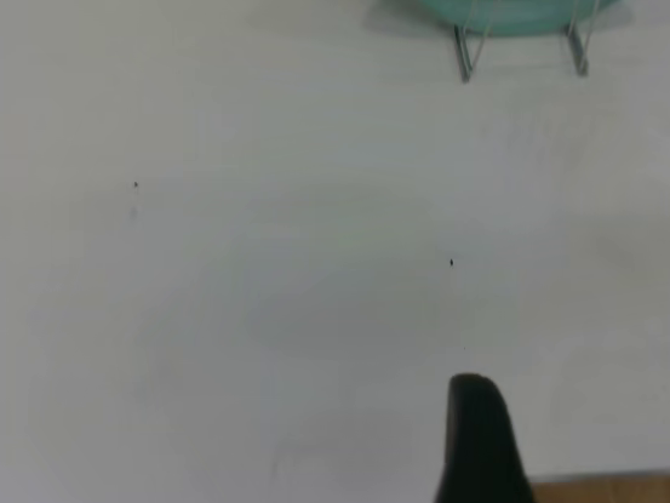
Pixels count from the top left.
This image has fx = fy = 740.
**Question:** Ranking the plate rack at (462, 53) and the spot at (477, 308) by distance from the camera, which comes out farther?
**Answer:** The plate rack at (462, 53)

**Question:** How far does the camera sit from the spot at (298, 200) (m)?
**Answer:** Roughly 0.494 m

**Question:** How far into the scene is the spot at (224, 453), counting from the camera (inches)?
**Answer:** Roughly 16.5 in

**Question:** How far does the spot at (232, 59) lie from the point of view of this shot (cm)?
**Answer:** Roughly 54.9 cm

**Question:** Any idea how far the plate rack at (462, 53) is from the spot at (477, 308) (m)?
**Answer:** Roughly 0.200 m

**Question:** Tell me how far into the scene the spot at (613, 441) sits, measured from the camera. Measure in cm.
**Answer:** Roughly 41.7 cm

